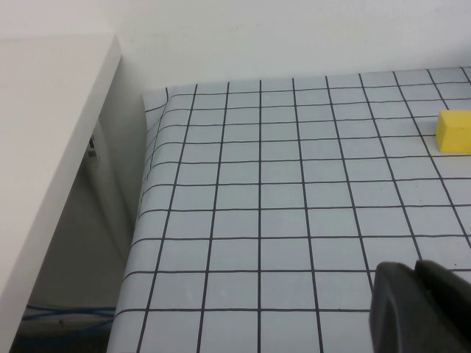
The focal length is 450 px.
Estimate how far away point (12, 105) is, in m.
0.518
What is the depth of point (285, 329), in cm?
36.3
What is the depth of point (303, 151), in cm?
54.5
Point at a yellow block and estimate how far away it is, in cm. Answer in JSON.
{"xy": [453, 124], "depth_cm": 50.9}
